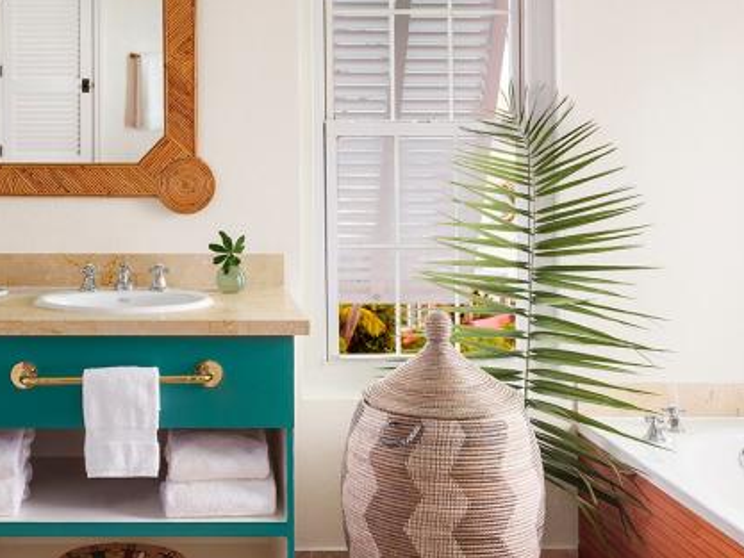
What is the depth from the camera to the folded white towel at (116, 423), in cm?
266.6
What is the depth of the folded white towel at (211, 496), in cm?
274.4
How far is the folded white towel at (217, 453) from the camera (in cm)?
276.4
